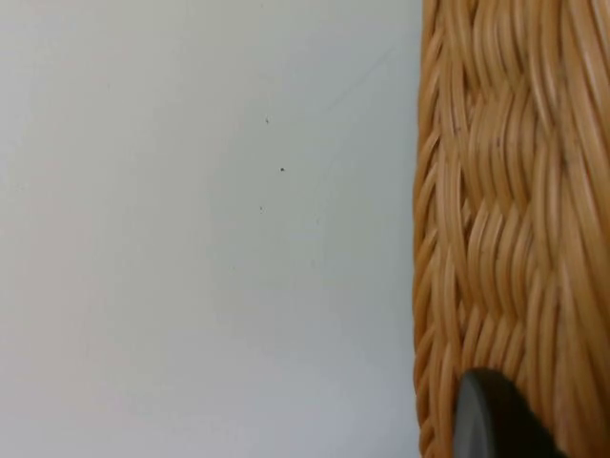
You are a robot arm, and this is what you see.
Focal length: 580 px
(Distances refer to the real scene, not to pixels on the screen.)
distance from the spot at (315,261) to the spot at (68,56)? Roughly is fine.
14 centimetres
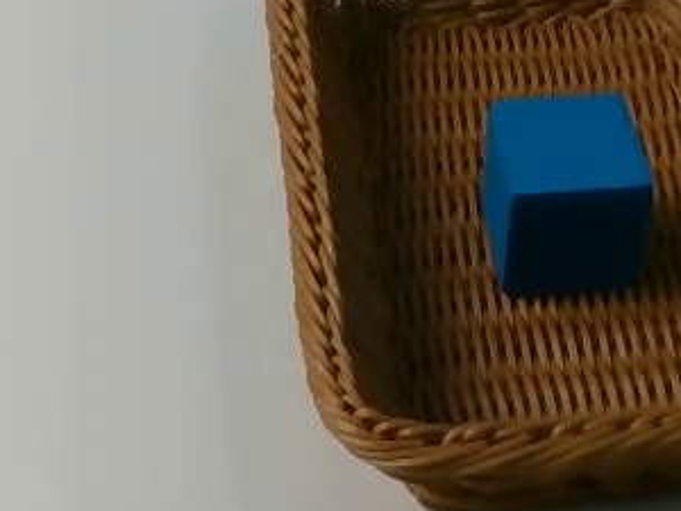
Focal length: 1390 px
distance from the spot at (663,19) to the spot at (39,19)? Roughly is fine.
28 centimetres
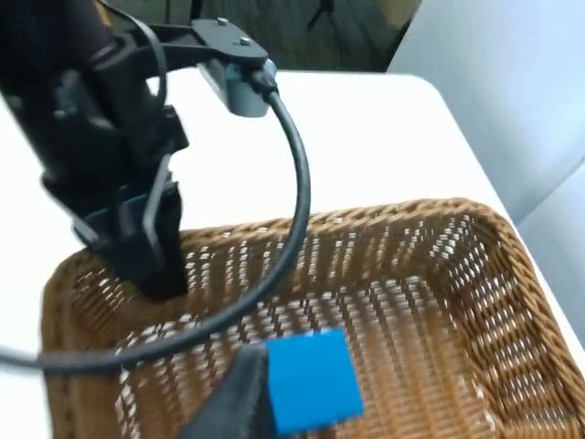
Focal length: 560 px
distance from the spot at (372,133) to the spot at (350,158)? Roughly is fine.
6 centimetres
